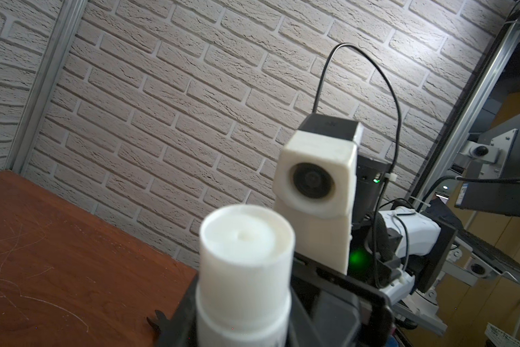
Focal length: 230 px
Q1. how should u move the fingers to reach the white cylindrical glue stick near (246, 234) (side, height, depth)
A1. right: 0.3 cm, up: 3.9 cm, back: 1.3 cm

